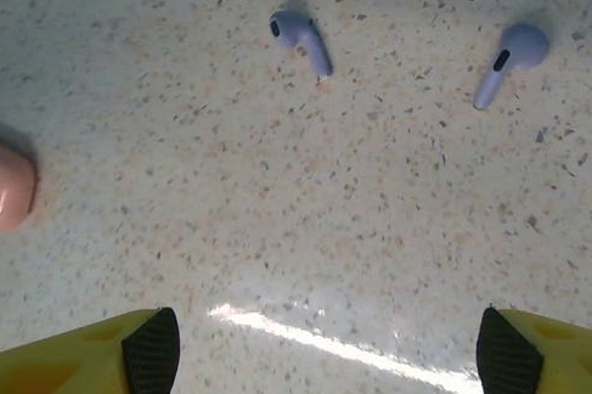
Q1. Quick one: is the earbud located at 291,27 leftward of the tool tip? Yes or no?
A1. Yes.

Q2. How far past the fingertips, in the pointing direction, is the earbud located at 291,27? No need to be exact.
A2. 121 mm.

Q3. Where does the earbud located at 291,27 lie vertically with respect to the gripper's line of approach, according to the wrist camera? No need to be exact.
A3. Up: 35 mm.

